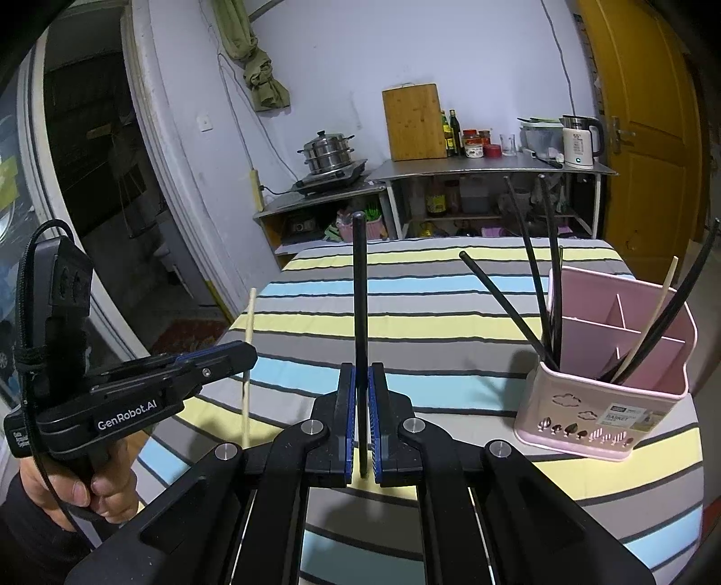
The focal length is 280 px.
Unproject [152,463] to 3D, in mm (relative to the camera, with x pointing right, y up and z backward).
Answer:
(-303, -239, -270)

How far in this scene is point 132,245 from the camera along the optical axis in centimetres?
253.3

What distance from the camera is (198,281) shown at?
1795 mm

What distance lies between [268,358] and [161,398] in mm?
316

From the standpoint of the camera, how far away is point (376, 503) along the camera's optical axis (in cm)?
20.4

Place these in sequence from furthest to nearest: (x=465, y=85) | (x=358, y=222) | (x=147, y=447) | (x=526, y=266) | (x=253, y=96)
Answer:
1. (x=253, y=96)
2. (x=465, y=85)
3. (x=526, y=266)
4. (x=147, y=447)
5. (x=358, y=222)

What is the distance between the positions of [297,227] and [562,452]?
154.7cm

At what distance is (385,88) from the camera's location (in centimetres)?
119.9

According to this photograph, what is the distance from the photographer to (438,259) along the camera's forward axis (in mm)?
509

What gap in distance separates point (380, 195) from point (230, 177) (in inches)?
29.92

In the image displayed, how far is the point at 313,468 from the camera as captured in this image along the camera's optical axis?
0.063m

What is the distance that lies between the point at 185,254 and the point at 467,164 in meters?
1.811

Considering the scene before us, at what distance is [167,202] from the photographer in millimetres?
1110

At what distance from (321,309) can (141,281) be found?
137.60 inches

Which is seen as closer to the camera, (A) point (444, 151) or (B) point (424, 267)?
(B) point (424, 267)

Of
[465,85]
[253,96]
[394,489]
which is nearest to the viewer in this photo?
[394,489]

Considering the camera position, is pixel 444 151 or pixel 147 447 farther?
pixel 444 151

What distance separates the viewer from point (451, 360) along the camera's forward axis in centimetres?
31.7

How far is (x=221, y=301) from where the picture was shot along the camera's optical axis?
1470mm

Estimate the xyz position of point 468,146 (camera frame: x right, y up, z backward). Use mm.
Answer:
(572, 802, -1193)

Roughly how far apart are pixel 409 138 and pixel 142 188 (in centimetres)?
264.7

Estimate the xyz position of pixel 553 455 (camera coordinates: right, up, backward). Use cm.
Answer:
(18.4, -14.6, -18.3)

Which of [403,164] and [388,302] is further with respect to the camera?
[403,164]
